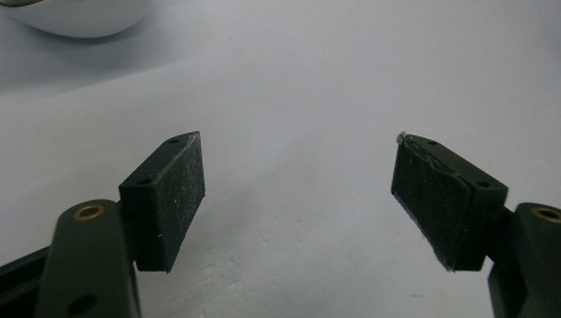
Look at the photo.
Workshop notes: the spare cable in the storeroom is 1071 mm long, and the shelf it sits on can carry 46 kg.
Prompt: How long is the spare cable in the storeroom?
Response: 1071 mm

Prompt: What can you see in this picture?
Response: Two black gripper fingers over a pale surface, with part of a rounded white object at the top edge.

Prompt: Range to the bowl at 80,16? Answer in meters. Return JSON.
Response: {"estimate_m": 0.138}

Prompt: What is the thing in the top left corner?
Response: A rounded white object, possibly a bowl

Prompt: How far is the bowl at 80,16 from point 375,74? Answer in meters. Return JSON.
Response: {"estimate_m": 0.183}

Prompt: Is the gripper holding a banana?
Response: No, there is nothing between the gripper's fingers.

